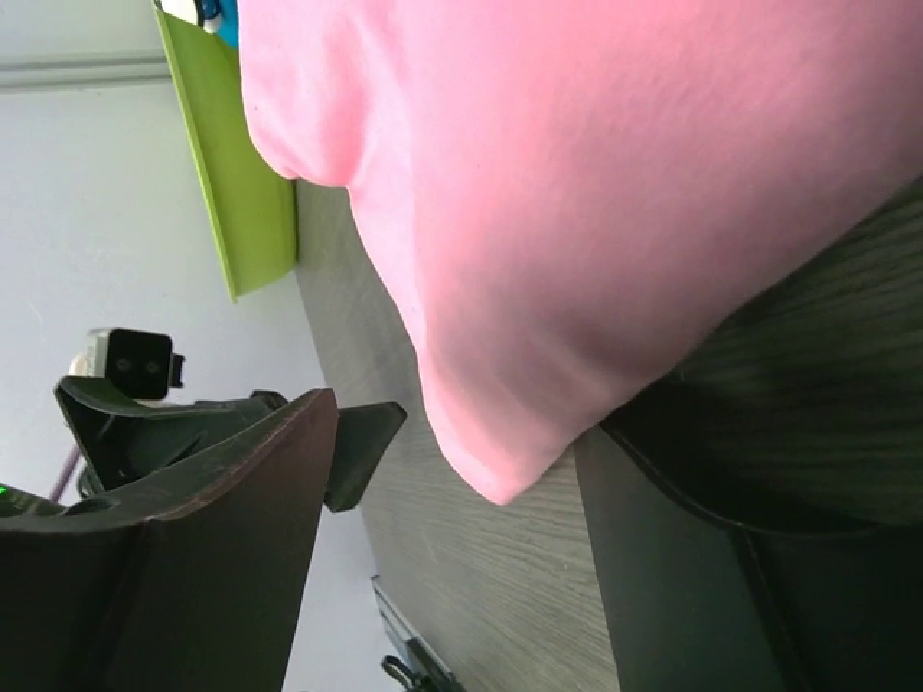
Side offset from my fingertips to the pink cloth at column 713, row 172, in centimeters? 3.4 cm to the right.
